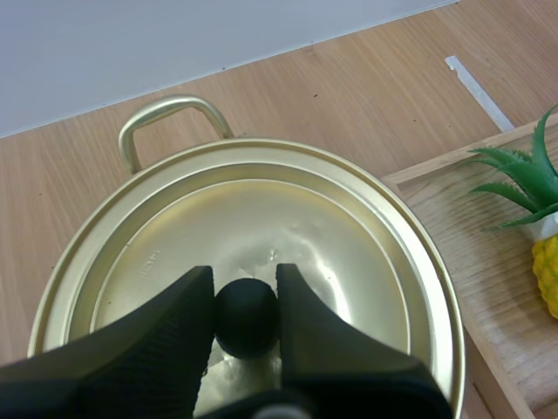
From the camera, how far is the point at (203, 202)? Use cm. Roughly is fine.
16 cm

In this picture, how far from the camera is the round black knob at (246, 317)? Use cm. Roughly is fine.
12 cm

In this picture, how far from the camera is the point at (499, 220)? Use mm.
228 mm

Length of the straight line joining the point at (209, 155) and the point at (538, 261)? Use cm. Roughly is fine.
19 cm

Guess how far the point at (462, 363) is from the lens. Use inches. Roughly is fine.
5 in

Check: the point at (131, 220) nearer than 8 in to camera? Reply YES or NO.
YES

